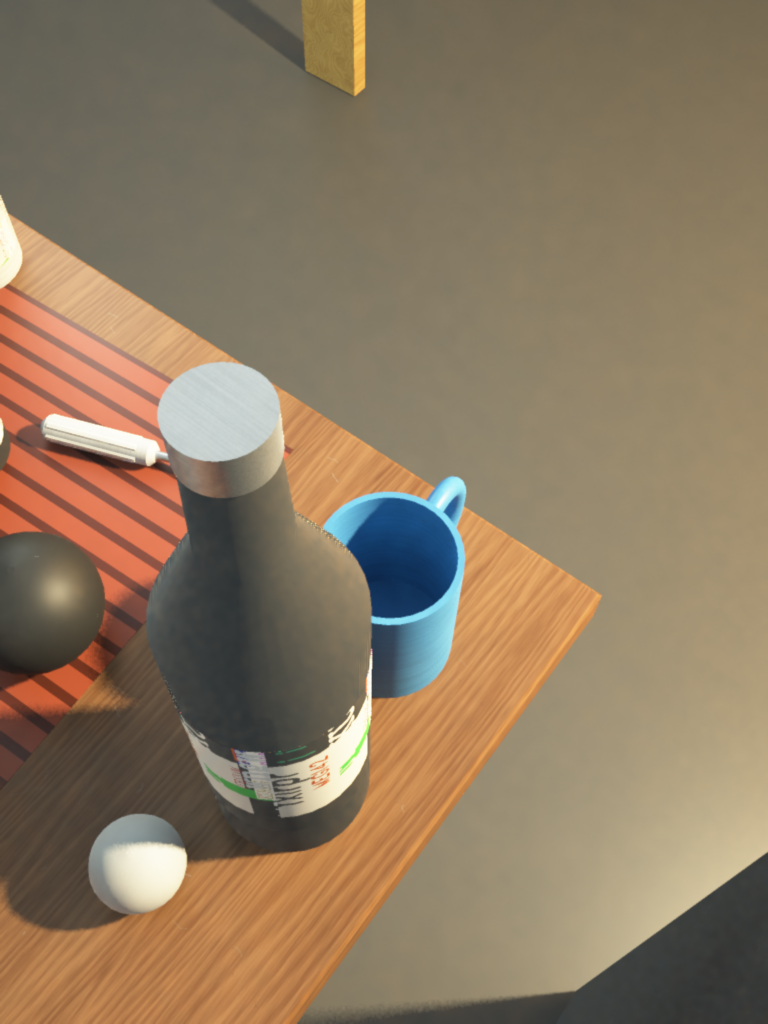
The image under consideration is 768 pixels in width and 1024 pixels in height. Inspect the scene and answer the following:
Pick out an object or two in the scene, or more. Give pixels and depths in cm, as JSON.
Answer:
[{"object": "ball", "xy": [46, 602], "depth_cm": 49.9}, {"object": "screwdriver", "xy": [101, 440], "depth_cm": 60.3}]

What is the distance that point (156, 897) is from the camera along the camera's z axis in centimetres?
46.6

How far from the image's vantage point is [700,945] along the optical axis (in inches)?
28.25

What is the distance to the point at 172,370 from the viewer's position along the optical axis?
64.8cm

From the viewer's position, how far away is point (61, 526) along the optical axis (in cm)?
59.2

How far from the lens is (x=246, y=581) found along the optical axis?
12.23 inches

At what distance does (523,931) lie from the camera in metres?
1.376

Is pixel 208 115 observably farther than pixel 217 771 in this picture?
Yes

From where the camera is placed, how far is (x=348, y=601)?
0.348 metres

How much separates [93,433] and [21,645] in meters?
0.150

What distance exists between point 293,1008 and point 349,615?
0.223m

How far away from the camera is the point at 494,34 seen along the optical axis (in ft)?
7.496

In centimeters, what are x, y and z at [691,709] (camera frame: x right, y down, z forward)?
(43.7, 28.1, 153.0)

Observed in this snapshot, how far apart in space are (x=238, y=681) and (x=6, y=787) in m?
0.242

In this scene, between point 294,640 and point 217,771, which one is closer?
point 294,640

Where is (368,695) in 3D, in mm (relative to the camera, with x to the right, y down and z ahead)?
(-6, 70, 412)

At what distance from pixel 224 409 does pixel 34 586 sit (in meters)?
0.270

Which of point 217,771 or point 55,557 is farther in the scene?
point 55,557
